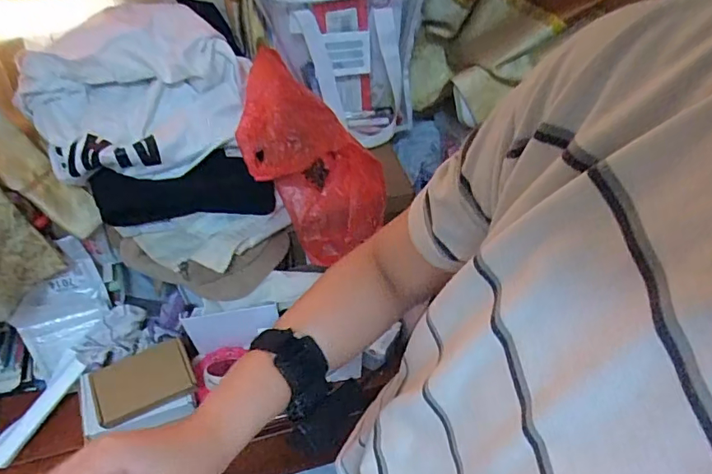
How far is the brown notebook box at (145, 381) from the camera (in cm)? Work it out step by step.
Opposite edges: (81, 411), (194, 372)
True size ≈ 17.2 cm
Apparent size = √((194 - 81)² + (411 - 372)²) = 120 px
Focal length ≈ 500 px
Distance from the camera = focal length × true size / apparent size = 500 × 17.2 / 120 = 71.7 cm
